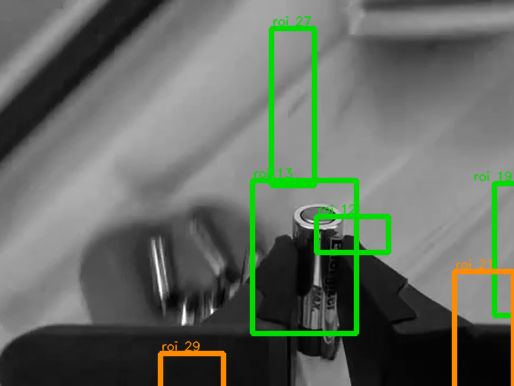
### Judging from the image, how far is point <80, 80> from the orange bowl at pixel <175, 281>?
Approx. 0.16m.

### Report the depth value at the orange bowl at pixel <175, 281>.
Approx. 0.25m.

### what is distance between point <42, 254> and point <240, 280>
Approx. 0.15m.

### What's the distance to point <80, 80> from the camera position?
Approx. 0.25m.

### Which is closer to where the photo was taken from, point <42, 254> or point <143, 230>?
Point <143, 230>.

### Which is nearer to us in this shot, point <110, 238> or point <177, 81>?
Point <110, 238>.

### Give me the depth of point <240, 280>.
Approx. 0.24m.

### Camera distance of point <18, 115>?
Approx. 0.25m.

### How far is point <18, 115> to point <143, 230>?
Approx. 0.12m.

